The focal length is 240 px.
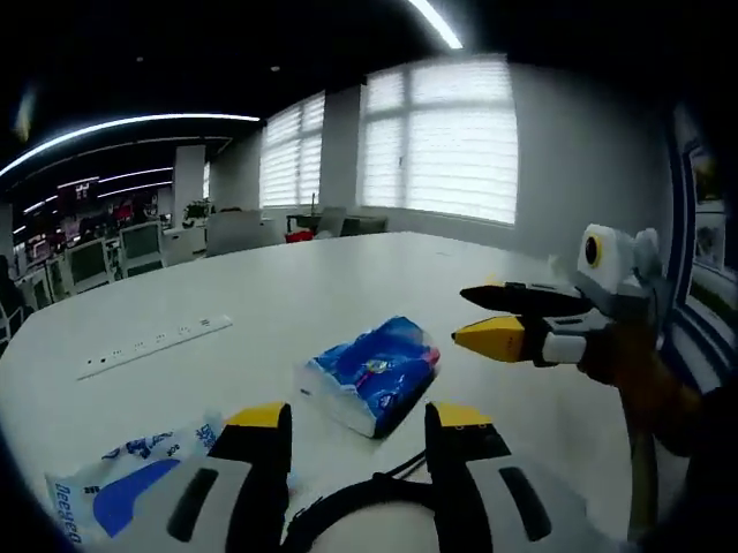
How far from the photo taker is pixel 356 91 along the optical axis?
2261 mm

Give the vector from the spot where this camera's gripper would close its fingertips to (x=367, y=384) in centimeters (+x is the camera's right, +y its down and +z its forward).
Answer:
(0.6, 2.7, 7.5)

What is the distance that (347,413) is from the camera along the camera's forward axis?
18.9 centimetres

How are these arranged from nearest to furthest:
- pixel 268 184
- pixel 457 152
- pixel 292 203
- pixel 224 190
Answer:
pixel 457 152 < pixel 292 203 < pixel 268 184 < pixel 224 190

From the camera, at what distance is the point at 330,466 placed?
152 millimetres

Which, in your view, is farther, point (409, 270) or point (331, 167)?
point (331, 167)

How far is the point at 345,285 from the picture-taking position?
1.825 ft

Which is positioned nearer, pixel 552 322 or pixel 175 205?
pixel 552 322

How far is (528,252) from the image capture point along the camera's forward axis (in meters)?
1.593

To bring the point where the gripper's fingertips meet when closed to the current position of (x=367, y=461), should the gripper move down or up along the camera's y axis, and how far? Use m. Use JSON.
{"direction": "down", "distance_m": 0.081}

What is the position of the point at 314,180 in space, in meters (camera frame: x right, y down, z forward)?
(-0.691, -1.590, 3.144)

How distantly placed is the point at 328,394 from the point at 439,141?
235.3 centimetres

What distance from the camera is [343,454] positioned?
0.164 metres

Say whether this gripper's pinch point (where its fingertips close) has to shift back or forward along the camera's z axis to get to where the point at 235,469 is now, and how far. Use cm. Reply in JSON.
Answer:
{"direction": "back", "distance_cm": 7.3}

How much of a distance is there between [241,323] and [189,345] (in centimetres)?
9.7

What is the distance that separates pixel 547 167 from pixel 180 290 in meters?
2.253

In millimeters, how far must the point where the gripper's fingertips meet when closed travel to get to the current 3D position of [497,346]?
90

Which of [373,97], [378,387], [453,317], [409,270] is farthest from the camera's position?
[373,97]

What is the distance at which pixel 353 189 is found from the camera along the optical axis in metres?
2.680

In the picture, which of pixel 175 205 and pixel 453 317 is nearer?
pixel 453 317

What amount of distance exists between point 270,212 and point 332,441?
440.2 centimetres

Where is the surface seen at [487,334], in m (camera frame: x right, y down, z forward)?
(0.078, 0.026, 0.139)

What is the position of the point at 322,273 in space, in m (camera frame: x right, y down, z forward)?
(-0.107, -0.051, 0.635)

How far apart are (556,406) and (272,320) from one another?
0.418 metres

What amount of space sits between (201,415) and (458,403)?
0.258m

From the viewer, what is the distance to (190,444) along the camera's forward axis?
0.436ft

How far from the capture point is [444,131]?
70.90 inches
